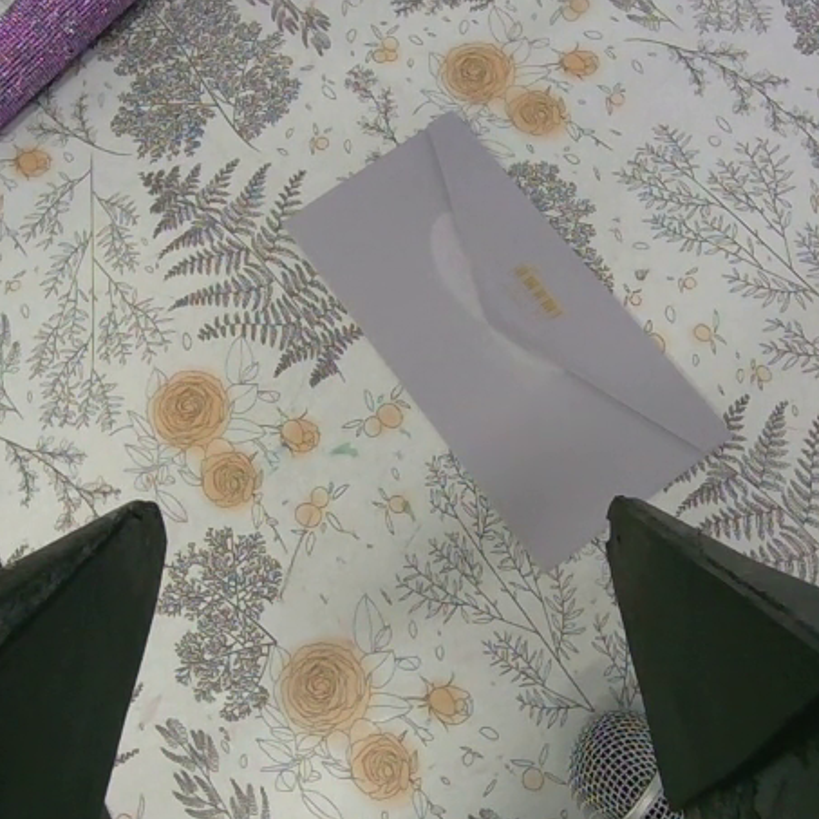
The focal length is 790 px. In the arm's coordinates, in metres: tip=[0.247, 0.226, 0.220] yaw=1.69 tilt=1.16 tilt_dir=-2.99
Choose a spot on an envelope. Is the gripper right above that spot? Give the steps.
Envelope: pixel (557, 402)
Going straight down, the gripper lands at: (422, 594)
Error right in the picture ≈ 0.066 m
Error up in the picture ≈ 0.088 m
Picture right, in the arm's axes = (cos(yaw), sin(yaw)) = (cos(1.69), sin(1.69)) = (-0.119, 0.993)
Picture up, in the arm's axes = (-sin(yaw), cos(yaw)) = (-0.993, -0.119)
Move = error right × picture right + error up × picture up = 0.066 × (-0.119, 0.993) + 0.088 × (-0.993, -0.119) = (-0.095, 0.055) m
New position = tip + move = (0.247, 0.226) + (-0.095, 0.055) = (0.152, 0.281) m
Distance to move = √((-0.095)² + 0.055²) = 0.110 m
Lined up (within 0.02 m)? 0.110 ≥ 0.02, so no
